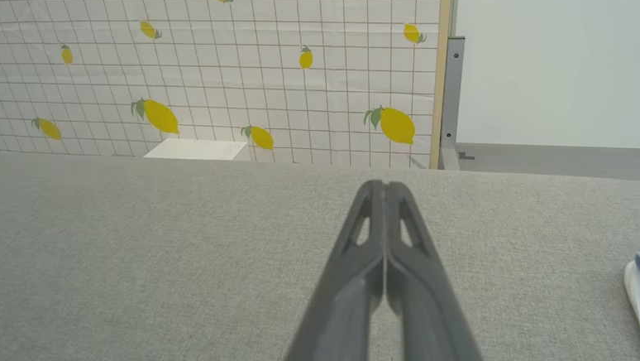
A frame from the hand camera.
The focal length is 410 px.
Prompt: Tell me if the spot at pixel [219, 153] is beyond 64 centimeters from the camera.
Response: Yes

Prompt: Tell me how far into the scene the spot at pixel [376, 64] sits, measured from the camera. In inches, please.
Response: Approx. 34.2 inches

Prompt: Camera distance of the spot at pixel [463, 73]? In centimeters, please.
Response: Approx. 97.7 centimeters

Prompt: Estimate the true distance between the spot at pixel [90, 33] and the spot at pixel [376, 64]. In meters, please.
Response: Approx. 0.669 meters

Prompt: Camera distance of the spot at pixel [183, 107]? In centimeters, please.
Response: Approx. 103.7 centimeters

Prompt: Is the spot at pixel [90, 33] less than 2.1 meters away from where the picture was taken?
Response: Yes

